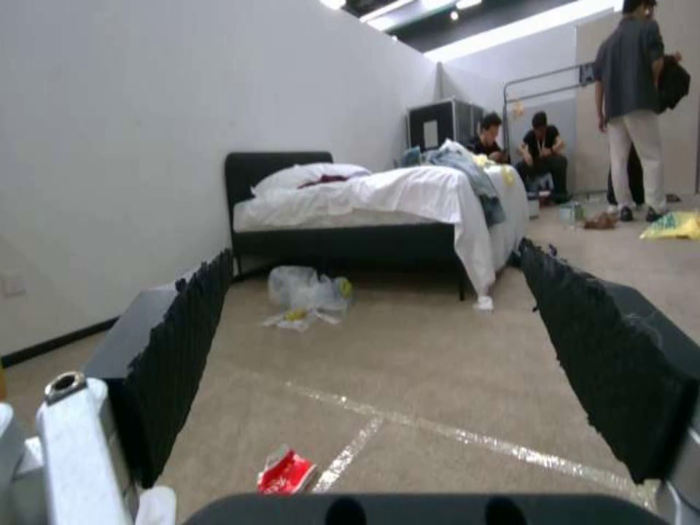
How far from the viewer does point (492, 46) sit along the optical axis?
580.7cm

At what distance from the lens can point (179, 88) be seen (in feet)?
8.761

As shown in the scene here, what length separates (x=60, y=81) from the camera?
6.812ft

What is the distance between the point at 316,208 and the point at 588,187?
4.524 m

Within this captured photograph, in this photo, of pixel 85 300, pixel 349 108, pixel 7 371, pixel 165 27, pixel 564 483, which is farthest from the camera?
pixel 349 108

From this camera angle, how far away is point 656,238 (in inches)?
105.30

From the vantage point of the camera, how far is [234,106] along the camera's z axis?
3.069 metres

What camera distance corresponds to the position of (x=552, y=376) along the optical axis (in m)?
1.174

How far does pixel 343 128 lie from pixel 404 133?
1.716 meters

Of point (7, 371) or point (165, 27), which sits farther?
point (165, 27)

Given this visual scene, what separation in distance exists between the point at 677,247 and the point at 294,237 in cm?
262.9

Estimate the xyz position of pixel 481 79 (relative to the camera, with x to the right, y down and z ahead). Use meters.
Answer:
(2.222, -2.344, 5.985)

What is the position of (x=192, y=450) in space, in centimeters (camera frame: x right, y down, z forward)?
(-47.2, 42.2, 105.5)

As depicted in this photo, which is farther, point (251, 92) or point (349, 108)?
point (349, 108)

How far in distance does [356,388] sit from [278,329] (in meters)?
0.755

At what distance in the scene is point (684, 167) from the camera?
13.909ft

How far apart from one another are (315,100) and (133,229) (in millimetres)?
2225

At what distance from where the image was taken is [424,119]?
5.666 metres

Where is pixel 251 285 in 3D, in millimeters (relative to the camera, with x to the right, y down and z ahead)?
(-801, 134, 2860)

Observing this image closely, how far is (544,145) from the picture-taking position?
5142 mm

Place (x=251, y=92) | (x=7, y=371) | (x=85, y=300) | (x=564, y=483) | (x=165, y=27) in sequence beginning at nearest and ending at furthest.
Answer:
(x=564, y=483) → (x=7, y=371) → (x=85, y=300) → (x=165, y=27) → (x=251, y=92)

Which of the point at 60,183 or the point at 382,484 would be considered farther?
the point at 60,183

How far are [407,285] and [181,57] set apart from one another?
2.131m
